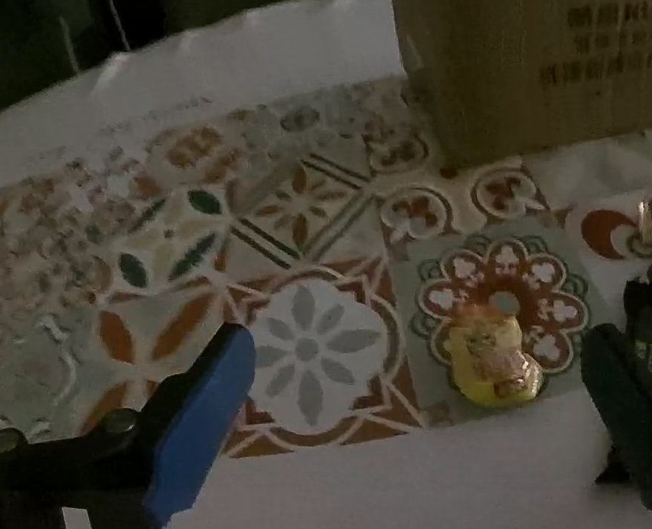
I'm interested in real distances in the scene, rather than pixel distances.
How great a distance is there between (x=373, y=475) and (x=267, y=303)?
102 millimetres

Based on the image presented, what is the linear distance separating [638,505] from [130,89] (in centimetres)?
59.1

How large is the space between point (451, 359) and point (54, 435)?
209 millimetres

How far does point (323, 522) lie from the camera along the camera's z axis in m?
0.156

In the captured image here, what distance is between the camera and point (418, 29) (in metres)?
0.239

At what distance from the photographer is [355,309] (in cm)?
21.6

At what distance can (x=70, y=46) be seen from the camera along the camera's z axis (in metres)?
0.618

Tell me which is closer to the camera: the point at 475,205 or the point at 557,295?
the point at 557,295

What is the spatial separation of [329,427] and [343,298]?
0.216 ft

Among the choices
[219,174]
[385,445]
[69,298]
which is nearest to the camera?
[385,445]

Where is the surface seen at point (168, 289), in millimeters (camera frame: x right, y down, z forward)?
(-92, 16, 257)

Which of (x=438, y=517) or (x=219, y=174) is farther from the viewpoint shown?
(x=219, y=174)

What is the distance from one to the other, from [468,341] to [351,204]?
0.396ft

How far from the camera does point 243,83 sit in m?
0.413

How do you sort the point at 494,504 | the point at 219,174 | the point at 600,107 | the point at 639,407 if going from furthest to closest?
the point at 219,174 → the point at 600,107 → the point at 494,504 → the point at 639,407

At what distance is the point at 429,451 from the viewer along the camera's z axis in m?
0.164

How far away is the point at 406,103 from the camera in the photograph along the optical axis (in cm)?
32.3

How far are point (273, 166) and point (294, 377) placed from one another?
160mm

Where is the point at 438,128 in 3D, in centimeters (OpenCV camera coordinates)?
(6.6, -8.1, 25.9)

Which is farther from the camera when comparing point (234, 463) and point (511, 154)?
point (511, 154)

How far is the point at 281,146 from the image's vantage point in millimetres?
322

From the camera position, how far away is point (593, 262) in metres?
0.194

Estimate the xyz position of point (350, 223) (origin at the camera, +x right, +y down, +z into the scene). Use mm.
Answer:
(14, -23, 254)
